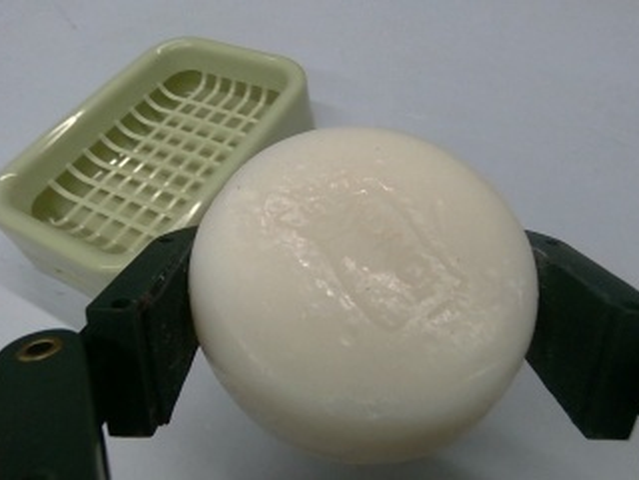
Prompt: Estimate the distance between the camera and the round white soap bar seen at [364, 291]. Measure in mm.
Response: 69 millimeters

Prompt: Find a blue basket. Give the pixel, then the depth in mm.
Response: not in this picture

